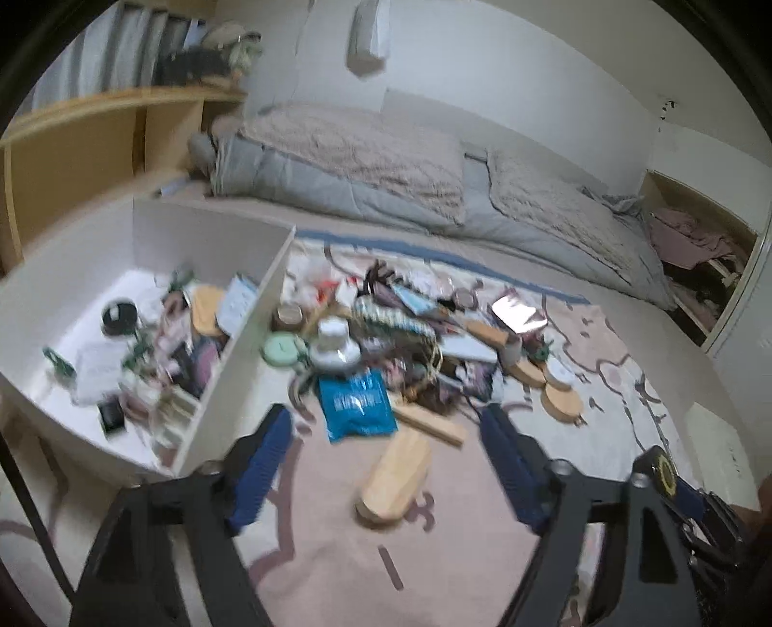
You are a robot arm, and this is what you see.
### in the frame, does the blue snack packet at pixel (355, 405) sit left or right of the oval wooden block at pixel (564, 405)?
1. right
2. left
2

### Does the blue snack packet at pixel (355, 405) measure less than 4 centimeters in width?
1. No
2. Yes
1

